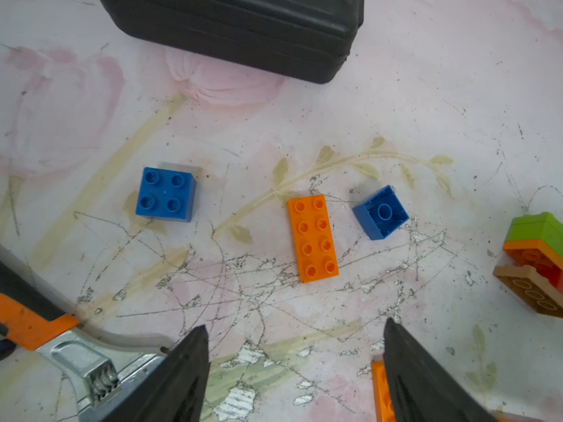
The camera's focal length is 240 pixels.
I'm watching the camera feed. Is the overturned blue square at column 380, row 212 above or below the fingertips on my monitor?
In the camera image, the overturned blue square at column 380, row 212 is above the fingertips.
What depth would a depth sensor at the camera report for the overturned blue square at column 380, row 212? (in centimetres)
20cm from the camera.
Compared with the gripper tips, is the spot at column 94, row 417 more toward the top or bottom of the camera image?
The spot at column 94, row 417 is nearer the bottom of the camera image than the gripper tips.
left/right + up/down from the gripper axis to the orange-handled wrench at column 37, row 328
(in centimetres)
Move 15cm to the left and 4cm down.
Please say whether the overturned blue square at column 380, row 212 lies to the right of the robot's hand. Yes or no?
yes
